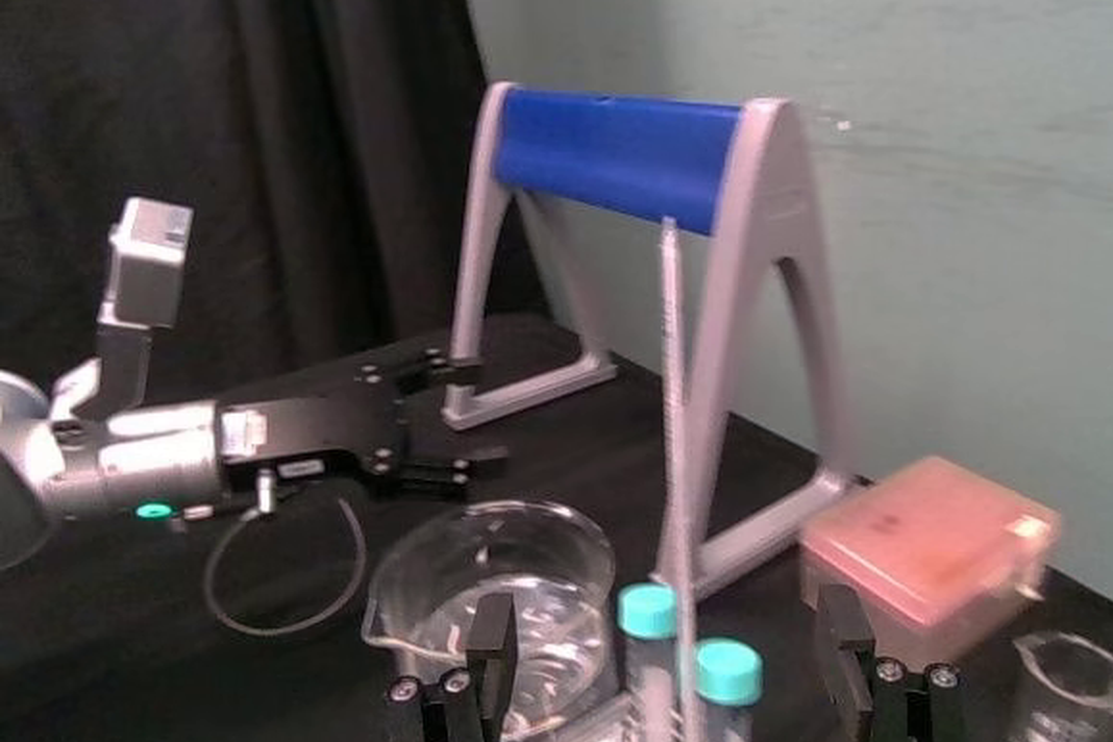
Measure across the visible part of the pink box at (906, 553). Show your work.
Physical span ≈ 12.0 cm
Edge pixels: (820, 515), (1023, 606)
Span in the image = √((1023 − 820)² + (606 − 515)²) = 222 px
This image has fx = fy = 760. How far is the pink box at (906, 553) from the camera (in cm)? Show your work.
Depth = focal length × physical span ÷ span in the image = 760 × 12.0 ÷ 222 = 41.1 cm
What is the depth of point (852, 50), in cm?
75.4
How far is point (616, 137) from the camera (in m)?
0.463
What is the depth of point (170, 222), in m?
0.320
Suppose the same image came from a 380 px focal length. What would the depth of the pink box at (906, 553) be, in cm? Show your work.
Depth = focal length × physical span ÷ span in the image = 380 × 12.0 ÷ 222 = 20.5 cm
